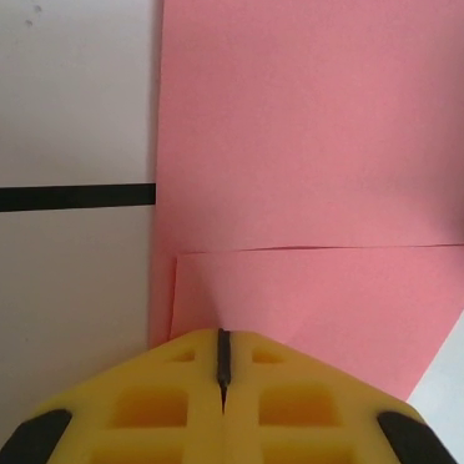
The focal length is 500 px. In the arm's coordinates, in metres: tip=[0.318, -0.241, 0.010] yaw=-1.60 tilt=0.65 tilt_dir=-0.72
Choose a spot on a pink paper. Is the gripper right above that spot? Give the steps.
Pink paper: pixel (371, 311)
Going straight down, the gripper lands at: (217, 350)
Gap right in the picture ~ 0.038 m
Gap up in the picture ~ 0.004 m
Picture right, in the arm's axes = (cos(yaw), sin(yaw)) = (cos(-1.60), sin(-1.60)) = (-0.029, -1.000)
Picture up, in the arm's axes = (-sin(yaw), cos(yaw)) = (1.000, -0.029)
Move = gap right * picture right + gap up * picture up = 0.038 * (-0.029, -1.000) + 0.004 * (1.000, -0.029) = (0.003, -0.038) m
New position = tip + move = (0.318, -0.241) + (0.003, -0.038) = (0.321, -0.279) m
Distance to move = sqrt(0.003**2 + (-0.038)**2) = 0.038 m
Lined up (within 0.02 m)? 0.038 >= 0.02, so no
